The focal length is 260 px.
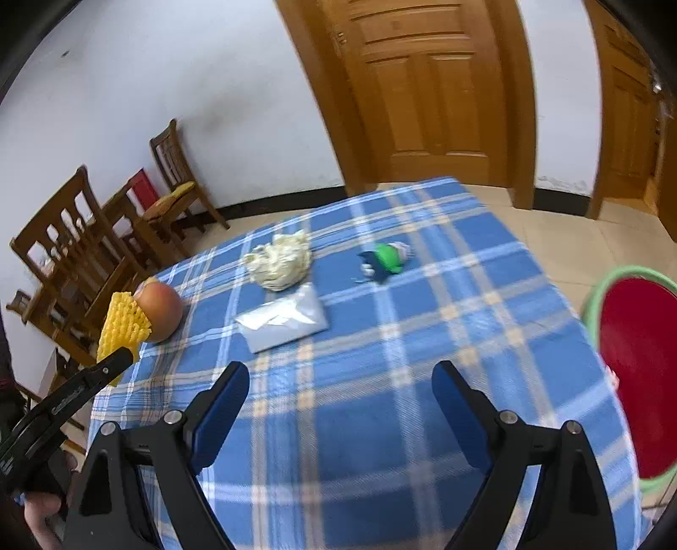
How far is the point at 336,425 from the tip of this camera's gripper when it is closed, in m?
0.05

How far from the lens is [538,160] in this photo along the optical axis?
0.78 metres

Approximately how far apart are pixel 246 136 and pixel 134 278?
3.152 ft

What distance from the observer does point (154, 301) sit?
228 millimetres

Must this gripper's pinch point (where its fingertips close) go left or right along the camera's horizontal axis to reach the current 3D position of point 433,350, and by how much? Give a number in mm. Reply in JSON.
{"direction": "right", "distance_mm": 63}

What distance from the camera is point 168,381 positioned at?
0.21 metres

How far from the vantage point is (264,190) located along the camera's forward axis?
150.1cm

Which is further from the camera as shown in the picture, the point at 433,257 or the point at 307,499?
the point at 433,257

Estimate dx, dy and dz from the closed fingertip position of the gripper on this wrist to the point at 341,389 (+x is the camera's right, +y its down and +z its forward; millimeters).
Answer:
(0, 28, 37)

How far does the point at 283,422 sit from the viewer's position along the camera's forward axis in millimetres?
161

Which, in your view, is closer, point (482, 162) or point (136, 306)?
point (136, 306)

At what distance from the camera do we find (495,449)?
5.7 centimetres

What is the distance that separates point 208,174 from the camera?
1501 millimetres

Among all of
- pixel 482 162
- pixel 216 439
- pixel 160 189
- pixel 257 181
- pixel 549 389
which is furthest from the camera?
pixel 160 189

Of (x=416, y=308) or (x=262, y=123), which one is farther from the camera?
(x=262, y=123)

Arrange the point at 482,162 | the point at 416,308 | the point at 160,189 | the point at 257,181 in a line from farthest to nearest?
the point at 160,189, the point at 257,181, the point at 482,162, the point at 416,308

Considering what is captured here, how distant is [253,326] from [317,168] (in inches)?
50.81

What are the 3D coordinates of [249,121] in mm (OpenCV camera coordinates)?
(-490, -940, 1119)

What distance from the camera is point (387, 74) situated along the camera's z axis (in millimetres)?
928

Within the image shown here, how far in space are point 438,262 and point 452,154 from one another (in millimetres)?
1277

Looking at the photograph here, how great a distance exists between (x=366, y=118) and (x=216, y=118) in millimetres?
861

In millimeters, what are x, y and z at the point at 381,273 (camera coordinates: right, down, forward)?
(35, -17, 214)

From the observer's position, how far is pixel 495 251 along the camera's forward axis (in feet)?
0.67

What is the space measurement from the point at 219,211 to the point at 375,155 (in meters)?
1.23

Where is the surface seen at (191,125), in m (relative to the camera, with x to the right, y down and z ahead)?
(-0.932, -1.071, 1.185)

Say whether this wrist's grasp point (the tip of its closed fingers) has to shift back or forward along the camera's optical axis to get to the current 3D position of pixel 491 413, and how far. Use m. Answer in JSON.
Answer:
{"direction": "back", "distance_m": 0.059}

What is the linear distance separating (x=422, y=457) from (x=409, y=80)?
4.657 feet
